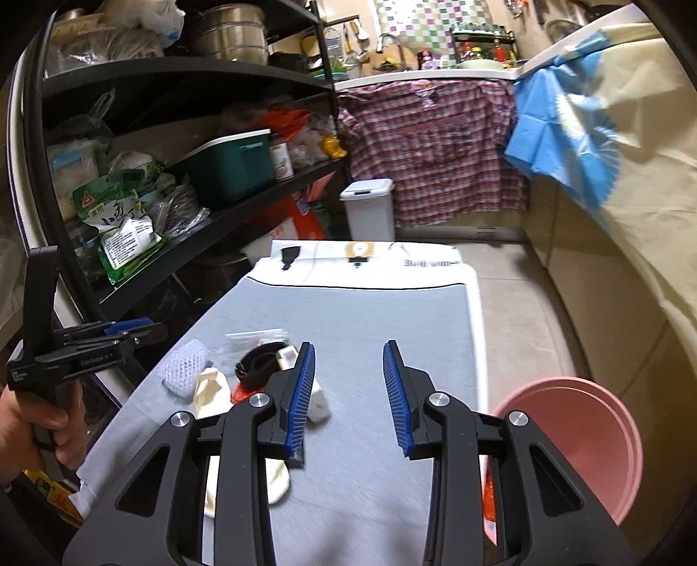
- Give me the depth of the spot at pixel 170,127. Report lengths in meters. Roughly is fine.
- Roughly 0.65 m.
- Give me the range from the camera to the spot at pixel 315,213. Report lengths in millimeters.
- Depth: 1041 mm.
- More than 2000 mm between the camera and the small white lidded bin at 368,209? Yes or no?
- no
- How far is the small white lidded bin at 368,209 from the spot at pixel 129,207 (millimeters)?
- It comes to 842 mm.
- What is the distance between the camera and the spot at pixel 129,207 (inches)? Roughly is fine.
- Looks like 14 in.
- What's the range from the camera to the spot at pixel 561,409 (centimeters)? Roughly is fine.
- It's 26 cm away.
